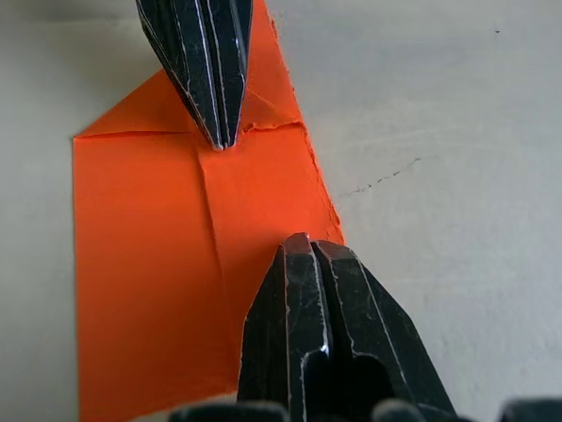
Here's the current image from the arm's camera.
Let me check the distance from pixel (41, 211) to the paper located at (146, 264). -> 3.2 cm
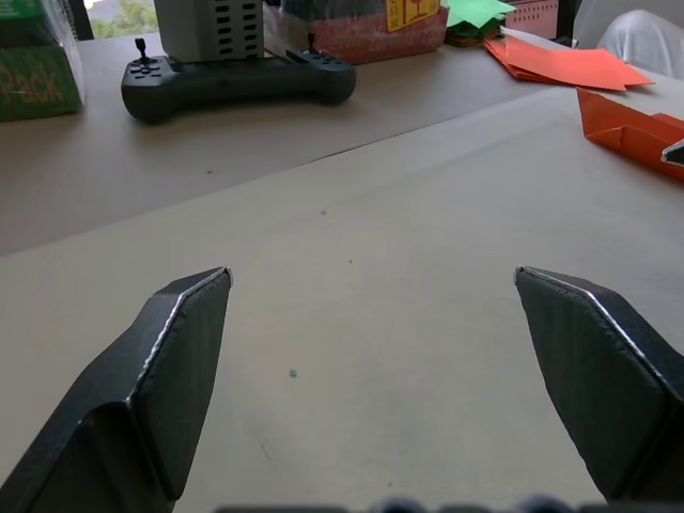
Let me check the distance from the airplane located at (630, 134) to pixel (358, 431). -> 33.7 cm
